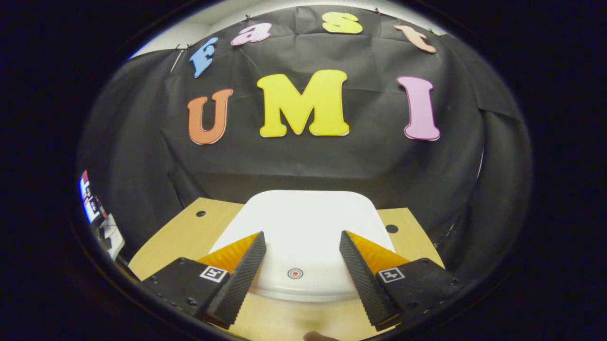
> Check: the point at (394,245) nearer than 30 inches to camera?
Yes
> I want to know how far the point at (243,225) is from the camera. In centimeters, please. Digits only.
19.4
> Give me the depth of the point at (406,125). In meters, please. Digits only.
0.444
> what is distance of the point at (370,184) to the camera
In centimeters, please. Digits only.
57.9
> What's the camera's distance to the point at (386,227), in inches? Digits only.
20.3
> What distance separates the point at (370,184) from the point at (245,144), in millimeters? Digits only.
561
